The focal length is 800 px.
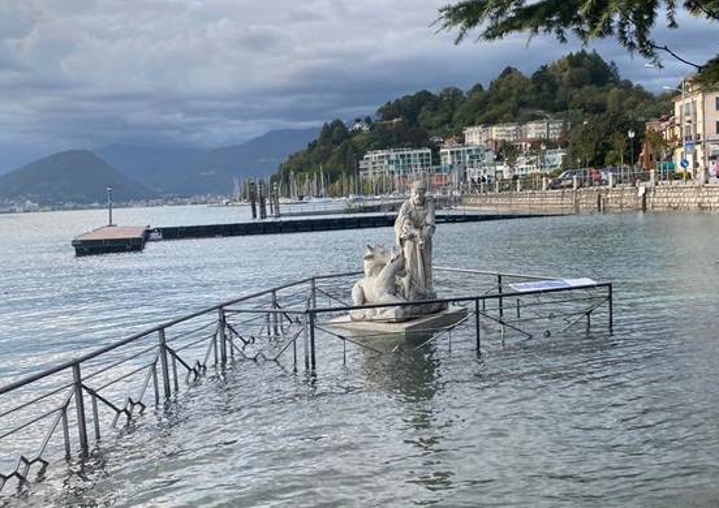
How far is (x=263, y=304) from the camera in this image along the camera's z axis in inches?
1031

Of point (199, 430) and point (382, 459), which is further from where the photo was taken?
point (199, 430)

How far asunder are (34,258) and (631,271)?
182 ft

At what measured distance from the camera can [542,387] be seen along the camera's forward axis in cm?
1263

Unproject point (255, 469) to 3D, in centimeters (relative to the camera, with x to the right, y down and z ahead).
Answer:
(-126, 263, 973)

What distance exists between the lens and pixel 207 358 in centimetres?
1667

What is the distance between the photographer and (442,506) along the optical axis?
27.0ft

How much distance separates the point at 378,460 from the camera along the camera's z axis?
969 centimetres

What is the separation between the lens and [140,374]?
55.9ft

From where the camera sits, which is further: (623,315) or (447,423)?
(623,315)

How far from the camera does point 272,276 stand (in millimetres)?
39934

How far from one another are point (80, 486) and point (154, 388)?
4247mm

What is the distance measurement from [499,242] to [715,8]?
163ft

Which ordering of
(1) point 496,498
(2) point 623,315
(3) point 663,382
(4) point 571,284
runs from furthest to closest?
(2) point 623,315 > (4) point 571,284 > (3) point 663,382 > (1) point 496,498

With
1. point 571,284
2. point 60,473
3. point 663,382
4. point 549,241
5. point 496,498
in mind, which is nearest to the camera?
point 496,498

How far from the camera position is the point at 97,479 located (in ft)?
32.5

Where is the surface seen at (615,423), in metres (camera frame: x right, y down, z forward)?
(3.37, 2.24, 10.41)

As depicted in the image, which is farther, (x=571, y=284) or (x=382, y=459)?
(x=571, y=284)

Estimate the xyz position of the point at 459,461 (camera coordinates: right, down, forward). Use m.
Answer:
(1.19, 2.47, 9.46)

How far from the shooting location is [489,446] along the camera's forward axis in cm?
992

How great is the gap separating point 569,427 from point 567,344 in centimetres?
599

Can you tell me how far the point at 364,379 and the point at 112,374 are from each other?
6260 mm

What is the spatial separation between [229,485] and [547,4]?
696 cm
